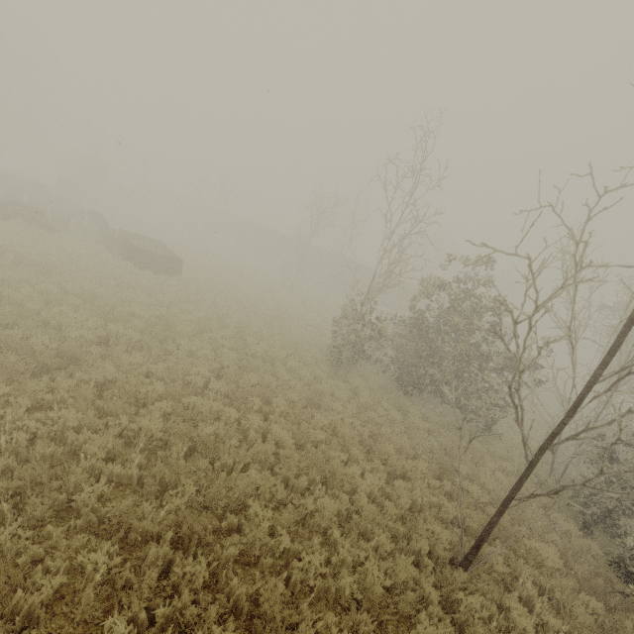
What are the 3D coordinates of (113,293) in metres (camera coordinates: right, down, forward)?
(-8.38, -0.96, 13.05)

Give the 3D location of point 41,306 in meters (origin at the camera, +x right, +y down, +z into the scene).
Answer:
(-8.79, -0.33, 10.10)

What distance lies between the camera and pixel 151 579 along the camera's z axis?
421cm

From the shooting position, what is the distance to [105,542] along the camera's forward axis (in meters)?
4.34

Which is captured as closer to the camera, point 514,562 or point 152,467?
point 152,467

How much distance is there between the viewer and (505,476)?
1079 centimetres

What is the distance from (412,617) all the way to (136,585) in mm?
4449

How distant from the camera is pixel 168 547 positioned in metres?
4.54

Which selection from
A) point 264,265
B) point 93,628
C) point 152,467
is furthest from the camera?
point 264,265

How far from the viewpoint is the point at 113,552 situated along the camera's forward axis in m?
4.43

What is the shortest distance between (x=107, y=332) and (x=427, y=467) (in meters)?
10.9

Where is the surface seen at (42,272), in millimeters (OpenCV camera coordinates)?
(-10921, -1751, 12594)

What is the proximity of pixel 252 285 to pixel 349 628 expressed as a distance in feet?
73.7

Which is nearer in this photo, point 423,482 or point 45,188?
point 423,482

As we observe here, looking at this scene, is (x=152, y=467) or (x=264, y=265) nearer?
(x=152, y=467)

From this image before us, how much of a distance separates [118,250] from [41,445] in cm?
1950

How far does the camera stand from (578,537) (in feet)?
30.3

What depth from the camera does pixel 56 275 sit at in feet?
40.2

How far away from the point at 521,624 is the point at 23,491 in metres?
8.50

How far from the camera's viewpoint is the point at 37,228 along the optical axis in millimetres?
18250

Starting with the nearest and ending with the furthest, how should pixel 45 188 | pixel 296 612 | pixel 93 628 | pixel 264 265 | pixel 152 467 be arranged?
pixel 93 628 < pixel 296 612 < pixel 152 467 < pixel 45 188 < pixel 264 265
